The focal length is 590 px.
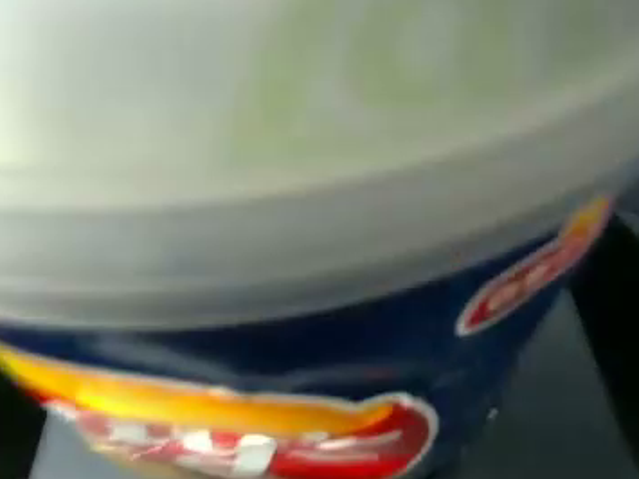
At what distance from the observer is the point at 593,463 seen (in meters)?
0.216

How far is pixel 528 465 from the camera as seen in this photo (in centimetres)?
21.7

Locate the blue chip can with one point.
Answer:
(296, 393)

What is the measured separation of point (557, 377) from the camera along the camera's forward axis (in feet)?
0.767

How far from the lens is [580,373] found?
0.234 metres
